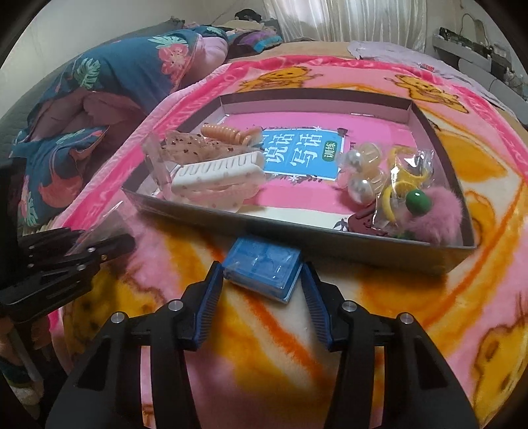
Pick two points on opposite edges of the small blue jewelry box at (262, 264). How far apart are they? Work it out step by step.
Physical size ~ 3.0 cm
Opposite edges: (252, 290), (271, 243)
Size in pixels = sqrt((271 - 252)**2 + (290 - 243)**2) = 51 px
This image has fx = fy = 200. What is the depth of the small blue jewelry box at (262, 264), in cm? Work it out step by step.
Depth = focal length * physical size / size in pixels = 200 * 3.0 / 51 = 11.8 cm
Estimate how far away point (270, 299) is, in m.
0.12
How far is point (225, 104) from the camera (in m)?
0.30
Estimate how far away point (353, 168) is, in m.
0.13
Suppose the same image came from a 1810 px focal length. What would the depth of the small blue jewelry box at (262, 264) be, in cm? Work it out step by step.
Depth = focal length * physical size / size in pixels = 1810 * 3.0 / 51 = 106.5 cm
